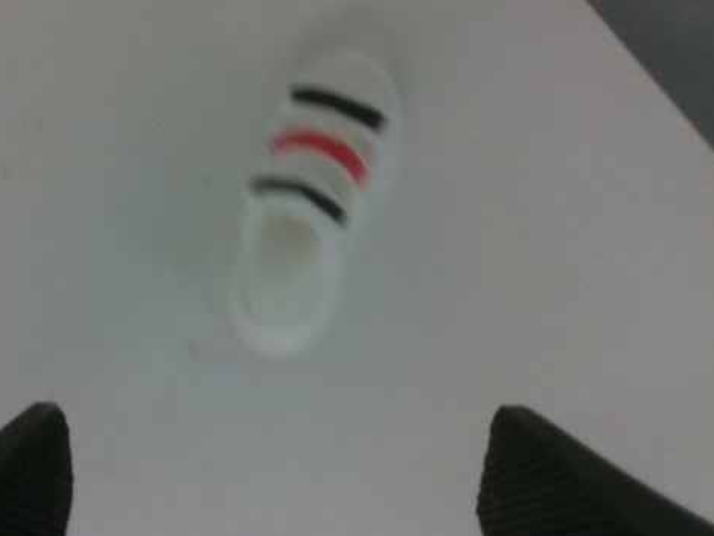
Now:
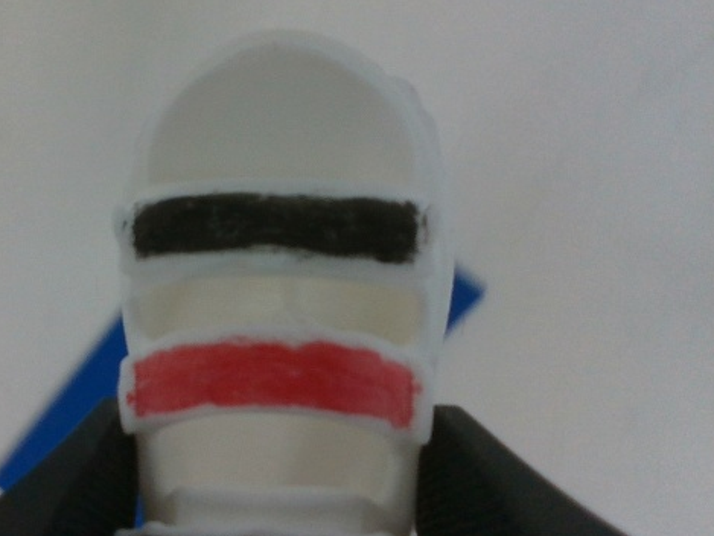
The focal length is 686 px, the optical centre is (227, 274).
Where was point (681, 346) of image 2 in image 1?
out of view
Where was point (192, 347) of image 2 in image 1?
moved
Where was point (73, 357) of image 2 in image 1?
out of view
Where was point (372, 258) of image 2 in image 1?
moved
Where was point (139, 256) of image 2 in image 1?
moved
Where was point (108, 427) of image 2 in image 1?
on the gripper
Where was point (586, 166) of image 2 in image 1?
out of view
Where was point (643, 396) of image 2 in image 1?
out of view
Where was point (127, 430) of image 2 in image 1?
on the gripper
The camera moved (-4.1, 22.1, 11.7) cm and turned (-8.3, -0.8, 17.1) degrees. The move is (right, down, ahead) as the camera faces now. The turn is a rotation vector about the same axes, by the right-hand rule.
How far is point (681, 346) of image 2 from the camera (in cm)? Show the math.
In image 1: out of view, so can't triangulate
Estimated depth: about 21.8 cm
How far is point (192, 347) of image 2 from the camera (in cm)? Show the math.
In image 1: it moved, so can't triangulate
Estimated depth: about 9.3 cm
